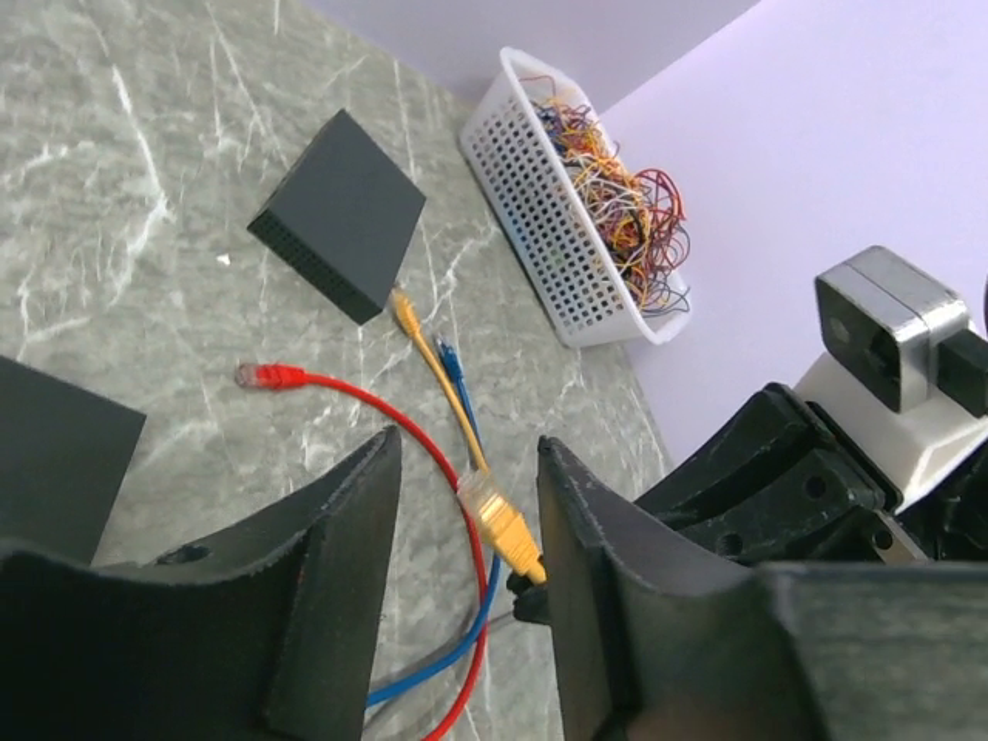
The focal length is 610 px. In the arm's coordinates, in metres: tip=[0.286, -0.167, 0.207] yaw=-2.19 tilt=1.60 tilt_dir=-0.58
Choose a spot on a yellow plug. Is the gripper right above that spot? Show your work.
Yellow plug: at (502, 522)
Where the gripper would land: (123, 622)
Gap right in the image: about 0.047 m
Gap up in the image: about 0.009 m
Image right, in the arm's axes = (cos(yaw), sin(yaw)) = (cos(-2.19), sin(-2.19)) = (-0.580, -0.814)
Image up, in the arm's axes = (-sin(yaw), cos(yaw)) = (0.814, -0.580)
Move = gap right * image right + gap up * image up = 0.047 * (-0.580, -0.814) + 0.009 * (0.814, -0.580) = (-0.020, -0.043) m
Target = tip + move = (0.286, -0.167) + (-0.020, -0.043) = (0.266, -0.210) m
Length of the move = sqrt((-0.020)^2 + (-0.043)^2) = 0.047 m
Lined up (within 0.02 m)? 0.047 >= 0.02, so no
